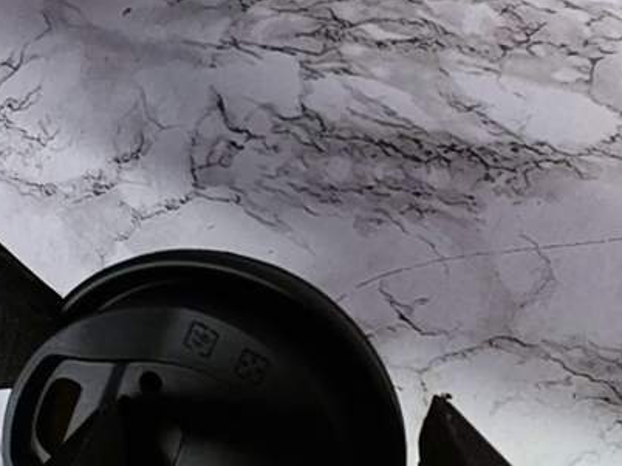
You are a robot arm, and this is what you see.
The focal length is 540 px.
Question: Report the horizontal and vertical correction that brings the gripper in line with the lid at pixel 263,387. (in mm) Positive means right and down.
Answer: -1, -18

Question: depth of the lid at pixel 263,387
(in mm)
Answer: 84

